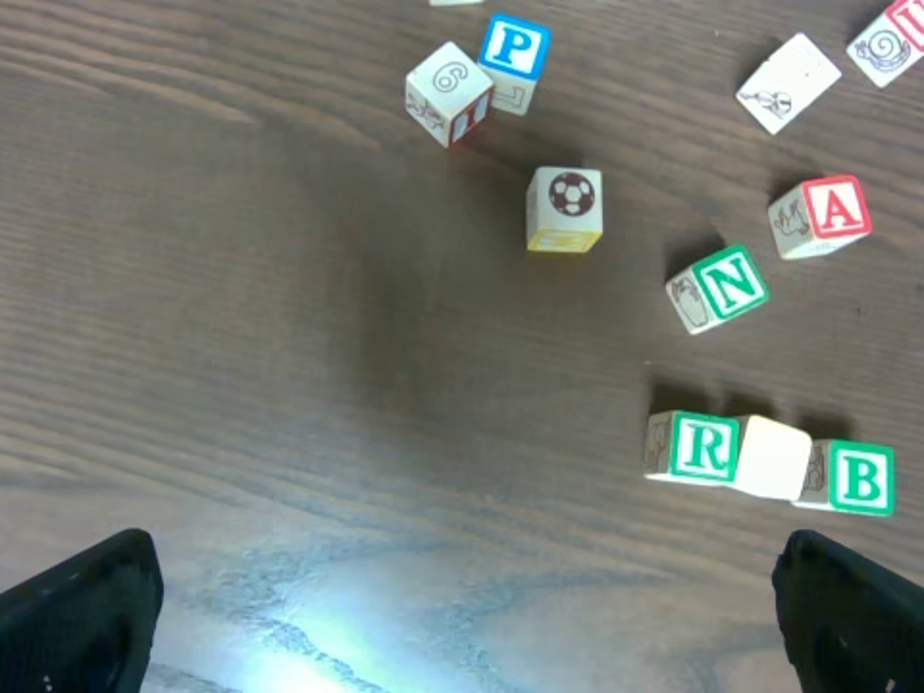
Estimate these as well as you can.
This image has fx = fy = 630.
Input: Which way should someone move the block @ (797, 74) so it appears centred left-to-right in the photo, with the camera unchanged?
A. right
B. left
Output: B
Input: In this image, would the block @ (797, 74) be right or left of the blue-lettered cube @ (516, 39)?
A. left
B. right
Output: B
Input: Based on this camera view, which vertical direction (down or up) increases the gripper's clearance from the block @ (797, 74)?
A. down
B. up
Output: A
